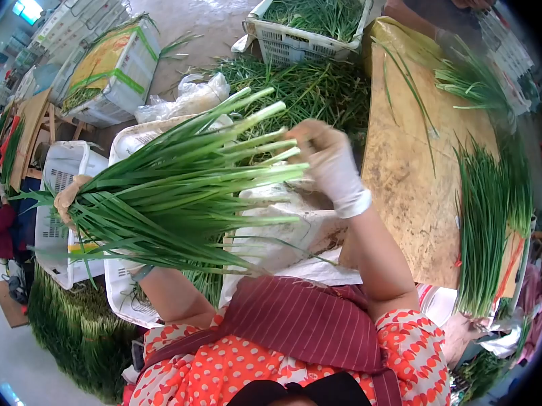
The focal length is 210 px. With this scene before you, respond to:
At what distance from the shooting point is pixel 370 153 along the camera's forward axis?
0.38 meters

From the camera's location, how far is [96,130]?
0.98 meters

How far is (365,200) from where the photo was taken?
0.23 metres

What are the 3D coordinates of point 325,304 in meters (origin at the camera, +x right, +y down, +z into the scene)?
(0.071, 0.127, 0.232)

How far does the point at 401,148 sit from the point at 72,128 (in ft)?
5.60

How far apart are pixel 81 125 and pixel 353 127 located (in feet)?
4.82

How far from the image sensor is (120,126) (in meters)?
0.93

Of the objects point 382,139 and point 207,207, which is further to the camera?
point 382,139

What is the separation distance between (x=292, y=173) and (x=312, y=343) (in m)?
0.18

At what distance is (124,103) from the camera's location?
77.6cm

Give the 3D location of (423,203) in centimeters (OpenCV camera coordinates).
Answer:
(32.8, 0.1, 35.8)

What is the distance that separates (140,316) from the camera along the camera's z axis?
20.51 inches

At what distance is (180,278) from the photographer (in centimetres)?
27.8

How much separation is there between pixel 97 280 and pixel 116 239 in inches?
45.89

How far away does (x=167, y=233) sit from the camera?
0.18 m

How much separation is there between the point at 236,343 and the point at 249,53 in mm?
1259

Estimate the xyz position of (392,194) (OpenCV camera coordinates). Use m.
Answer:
(0.246, -0.017, 0.367)

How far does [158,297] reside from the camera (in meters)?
0.26

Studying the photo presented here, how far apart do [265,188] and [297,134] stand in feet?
0.77
